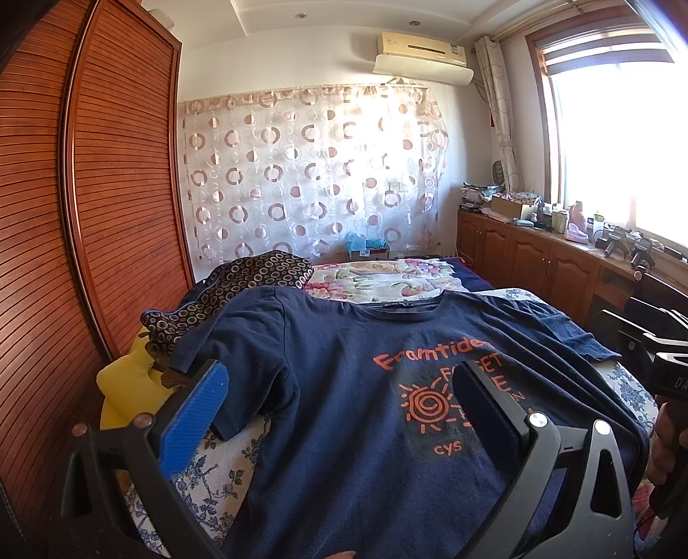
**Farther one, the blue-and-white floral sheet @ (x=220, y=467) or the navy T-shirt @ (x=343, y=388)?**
The navy T-shirt.

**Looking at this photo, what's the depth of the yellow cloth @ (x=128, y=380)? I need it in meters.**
Roughly 0.341 meters.

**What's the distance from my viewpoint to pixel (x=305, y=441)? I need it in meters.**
About 0.221 meters from the camera.

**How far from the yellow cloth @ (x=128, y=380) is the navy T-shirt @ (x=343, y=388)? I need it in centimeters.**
I get 38.9 centimeters.

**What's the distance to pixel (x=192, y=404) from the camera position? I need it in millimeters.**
The depth is 76 millimeters.

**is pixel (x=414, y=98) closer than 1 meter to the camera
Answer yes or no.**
no

